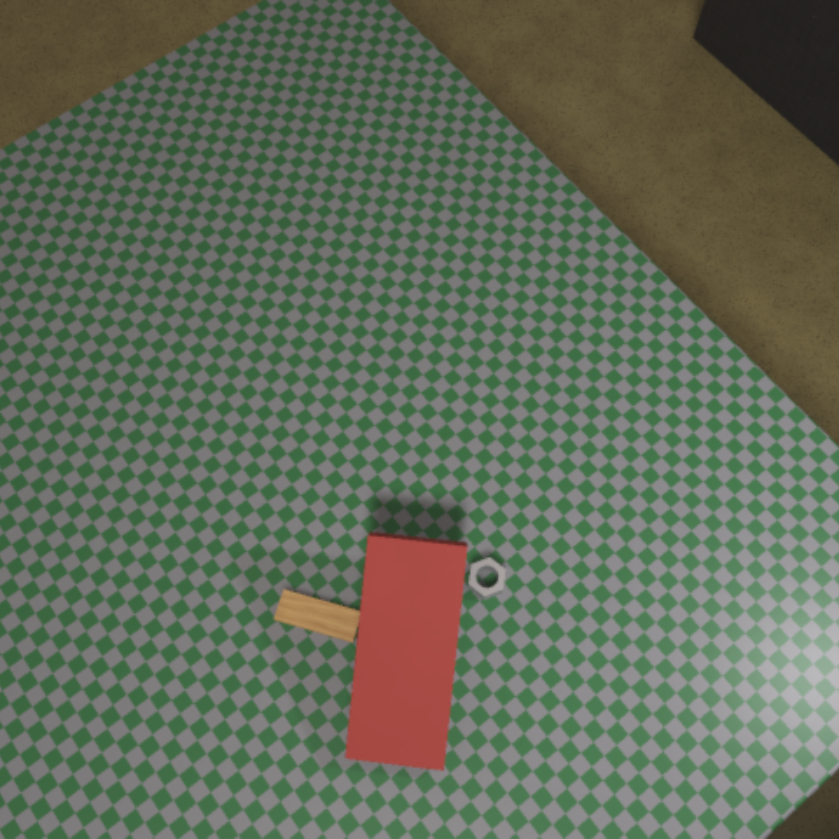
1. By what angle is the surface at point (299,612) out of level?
0°
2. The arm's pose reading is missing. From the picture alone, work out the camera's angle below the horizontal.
67°
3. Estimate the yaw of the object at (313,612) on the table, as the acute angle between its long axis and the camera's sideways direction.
16°
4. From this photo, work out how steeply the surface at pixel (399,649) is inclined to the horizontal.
24°
